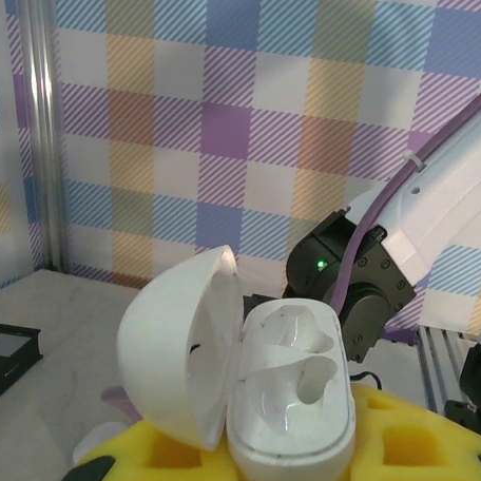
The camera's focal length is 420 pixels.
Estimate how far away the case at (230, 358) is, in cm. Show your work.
Physical span ≈ 3.9 cm
Opposite edges: (137, 296), (354, 442)
Span in the image = sqrt((354 - 137)^2 + (442 - 296)^2) = 262 px
Distance = focal length * physical span / span in the image = 420 * 3.9 / 262 = 6.3 cm
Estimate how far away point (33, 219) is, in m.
0.79
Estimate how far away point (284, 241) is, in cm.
76.4
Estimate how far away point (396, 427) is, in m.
0.07
